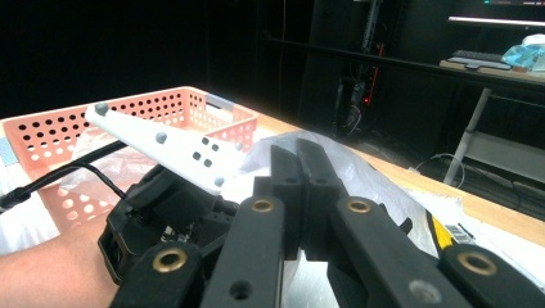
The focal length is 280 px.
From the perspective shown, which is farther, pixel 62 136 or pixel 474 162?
pixel 474 162

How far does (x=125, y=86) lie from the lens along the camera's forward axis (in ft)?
3.699

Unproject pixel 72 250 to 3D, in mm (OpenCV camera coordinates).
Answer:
(-113, 55, 157)

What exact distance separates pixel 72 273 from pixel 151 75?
119.4 cm

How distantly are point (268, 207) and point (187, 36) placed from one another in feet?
4.500

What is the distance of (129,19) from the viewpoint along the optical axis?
1.051 m

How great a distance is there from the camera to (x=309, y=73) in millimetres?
1441

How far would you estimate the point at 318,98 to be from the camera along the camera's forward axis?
1.584m

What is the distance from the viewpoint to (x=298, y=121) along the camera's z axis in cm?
154.4

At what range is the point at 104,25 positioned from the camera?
0.993 m

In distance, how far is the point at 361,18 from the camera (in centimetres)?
179.0

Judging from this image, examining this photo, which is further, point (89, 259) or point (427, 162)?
point (427, 162)

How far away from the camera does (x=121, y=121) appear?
12.8 cm

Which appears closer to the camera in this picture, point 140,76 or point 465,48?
point 140,76

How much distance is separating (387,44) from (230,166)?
199.0cm

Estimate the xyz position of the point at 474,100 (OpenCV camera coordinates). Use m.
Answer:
(1.004, -0.264, 1.371)

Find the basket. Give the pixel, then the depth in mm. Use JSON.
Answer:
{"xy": [148, 107], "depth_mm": 499}

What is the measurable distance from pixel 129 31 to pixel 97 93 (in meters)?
0.267
